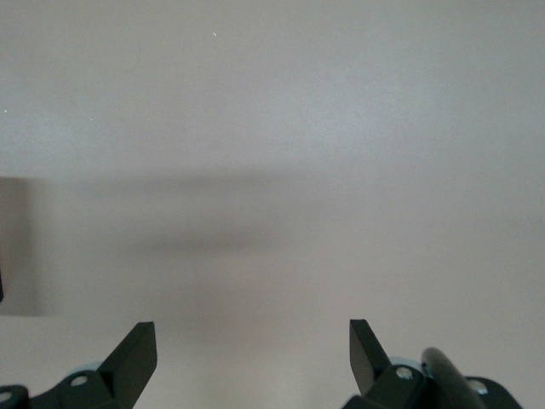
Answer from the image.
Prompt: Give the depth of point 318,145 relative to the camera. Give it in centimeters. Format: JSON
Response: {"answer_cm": 52.6}

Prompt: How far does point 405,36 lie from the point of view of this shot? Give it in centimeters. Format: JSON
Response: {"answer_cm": 49.2}

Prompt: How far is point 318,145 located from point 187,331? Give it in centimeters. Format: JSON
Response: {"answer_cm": 40.2}

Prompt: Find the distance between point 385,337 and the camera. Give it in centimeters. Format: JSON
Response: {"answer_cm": 58.4}

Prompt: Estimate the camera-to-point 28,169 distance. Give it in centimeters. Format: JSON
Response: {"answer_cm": 54.9}

